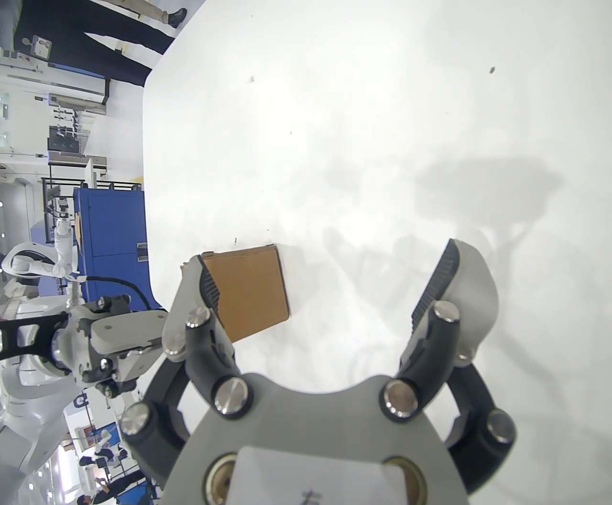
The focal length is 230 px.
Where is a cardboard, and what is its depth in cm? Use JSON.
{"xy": [247, 278], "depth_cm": 22.4}
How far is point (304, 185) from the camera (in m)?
0.231
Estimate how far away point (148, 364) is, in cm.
16.7
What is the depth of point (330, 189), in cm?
21.2
